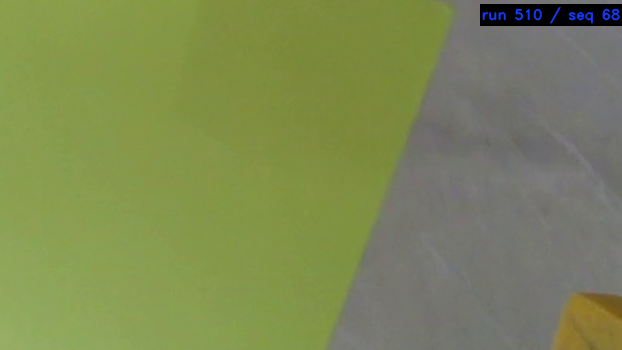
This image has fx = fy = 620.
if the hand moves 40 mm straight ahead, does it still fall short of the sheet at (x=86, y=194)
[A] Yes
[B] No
[A] Yes
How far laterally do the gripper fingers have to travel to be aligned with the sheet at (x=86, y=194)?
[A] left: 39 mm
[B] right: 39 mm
[A] left: 39 mm
